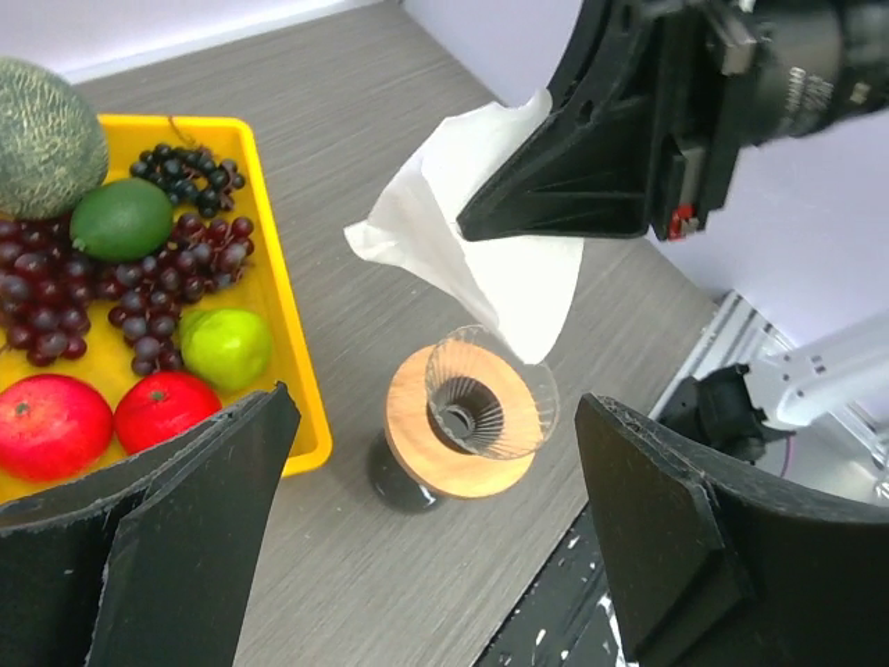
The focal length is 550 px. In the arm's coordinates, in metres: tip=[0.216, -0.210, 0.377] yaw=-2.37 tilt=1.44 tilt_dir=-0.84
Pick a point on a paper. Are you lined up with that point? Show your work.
Paper: at (514, 284)
Going straight down, the gripper lands at: (293, 580)
Gap right in the image: about 0.051 m
Gap up in the image: about 0.084 m
Image right, in the arm's axes = (cos(yaw), sin(yaw)) = (cos(-2.37), sin(-2.37)) = (-0.717, -0.697)
Image up, in the arm's axes = (-sin(yaw), cos(yaw)) = (0.697, -0.717)
Move = gap right * image right + gap up * image up = 0.051 * (-0.717, -0.697) + 0.084 * (0.697, -0.717) = (0.022, -0.096) m
Goal = tip + move = (0.216, -0.210) + (0.022, -0.096) = (0.238, -0.306) m
Distance to move = sqrt(0.022^2 + (-0.096)^2) = 0.098 m
Lined up (within 0.02 m)? 0.098 >= 0.02, so no
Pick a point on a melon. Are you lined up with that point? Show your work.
Melon: at (53, 145)
Going straight down, the gripper lands at: (293, 580)
Gap right in the image: about -0.228 m
Gap up in the image: about 0.271 m
Image right, in the arm's axes = (cos(yaw), sin(yaw)) = (cos(-2.37), sin(-2.37)) = (-0.717, -0.697)
Image up, in the arm's axes = (-sin(yaw), cos(yaw)) = (0.697, -0.717)
Move = gap right * image right + gap up * image up = -0.228 * (-0.717, -0.697) + 0.271 * (0.697, -0.717) = (0.352, -0.035) m
Goal = tip + move = (0.216, -0.210) + (0.352, -0.035) = (0.568, -0.245) m
Distance to move = sqrt(0.352^2 + (-0.035)^2) = 0.354 m
Lined up (within 0.02 m)? 0.354 >= 0.02, so no
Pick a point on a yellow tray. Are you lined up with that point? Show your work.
Yellow tray: at (264, 292)
Going straight down, the gripper lands at: (293, 580)
Gap right in the image: about -0.064 m
Gap up in the image: about 0.252 m
Image right, in the arm's axes = (cos(yaw), sin(yaw)) = (cos(-2.37), sin(-2.37)) = (-0.717, -0.697)
Image up, in the arm's axes = (-sin(yaw), cos(yaw)) = (0.697, -0.717)
Move = gap right * image right + gap up * image up = -0.064 * (-0.717, -0.697) + 0.252 * (0.697, -0.717) = (0.222, -0.136) m
Goal = tip + move = (0.216, -0.210) + (0.222, -0.136) = (0.438, -0.346) m
Distance to move = sqrt(0.222^2 + (-0.136)^2) = 0.260 m
Lined up (within 0.02 m)? 0.260 >= 0.02, so no
